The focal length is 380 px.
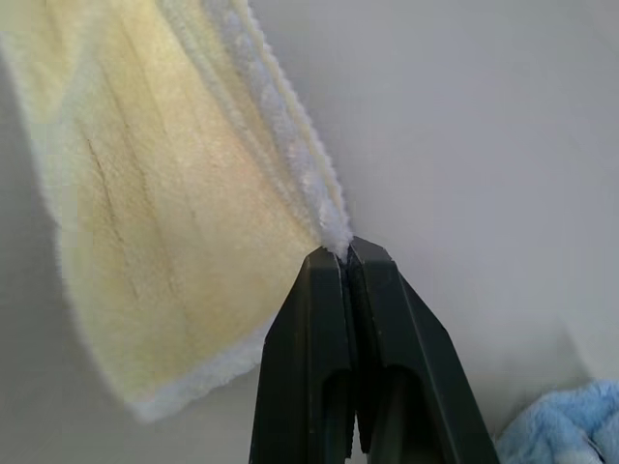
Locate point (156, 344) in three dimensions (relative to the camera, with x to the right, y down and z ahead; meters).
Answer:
(-0.046, 0.035, 0.118)

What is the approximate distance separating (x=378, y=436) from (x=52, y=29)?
0.175m

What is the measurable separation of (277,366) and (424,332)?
25 millimetres

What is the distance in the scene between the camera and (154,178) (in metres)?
0.133

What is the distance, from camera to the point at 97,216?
0.127 m

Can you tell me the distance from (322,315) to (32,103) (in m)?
0.139

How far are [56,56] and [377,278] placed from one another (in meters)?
0.147

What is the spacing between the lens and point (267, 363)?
6.2cm

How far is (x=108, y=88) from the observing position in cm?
14.0

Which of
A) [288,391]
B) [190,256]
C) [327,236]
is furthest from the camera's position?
[190,256]

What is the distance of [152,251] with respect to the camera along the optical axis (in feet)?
0.417

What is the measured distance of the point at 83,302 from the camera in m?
0.119

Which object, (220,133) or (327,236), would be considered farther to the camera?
(220,133)

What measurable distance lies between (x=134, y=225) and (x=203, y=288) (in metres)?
0.032

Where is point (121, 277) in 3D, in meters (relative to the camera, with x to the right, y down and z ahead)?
(-0.059, 0.015, 0.123)

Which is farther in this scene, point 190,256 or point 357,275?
point 190,256

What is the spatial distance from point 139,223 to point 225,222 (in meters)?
0.030

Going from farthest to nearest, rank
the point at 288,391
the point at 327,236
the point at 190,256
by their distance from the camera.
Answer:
1. the point at 190,256
2. the point at 327,236
3. the point at 288,391

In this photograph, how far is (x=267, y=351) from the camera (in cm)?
6.3

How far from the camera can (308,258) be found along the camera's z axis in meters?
0.083

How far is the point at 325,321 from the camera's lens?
65mm

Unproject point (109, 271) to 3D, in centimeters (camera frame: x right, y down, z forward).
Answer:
(-6.3, 1.3, 12.3)

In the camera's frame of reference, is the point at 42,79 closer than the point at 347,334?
No
